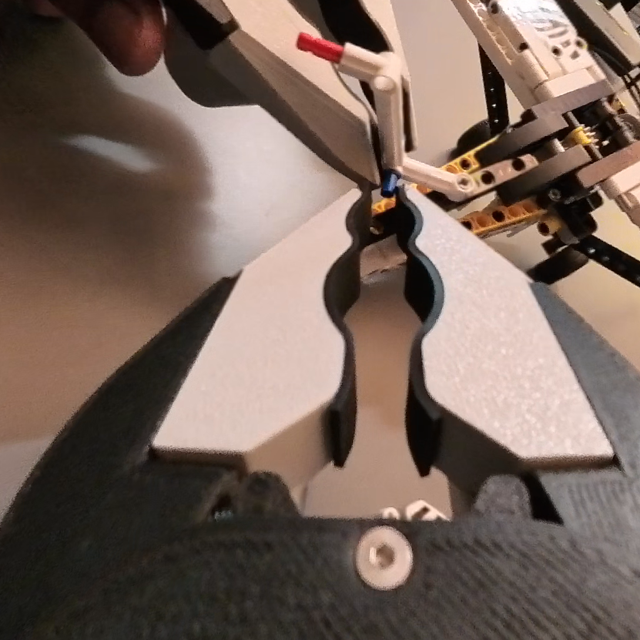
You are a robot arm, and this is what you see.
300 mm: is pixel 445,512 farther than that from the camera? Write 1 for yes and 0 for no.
0
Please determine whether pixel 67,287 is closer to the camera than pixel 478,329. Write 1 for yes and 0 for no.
0
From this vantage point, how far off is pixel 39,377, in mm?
About 149 mm.
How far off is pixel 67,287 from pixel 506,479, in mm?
Looks like 142 mm.
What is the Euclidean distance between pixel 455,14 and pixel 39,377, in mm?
Straight line: 386 mm.
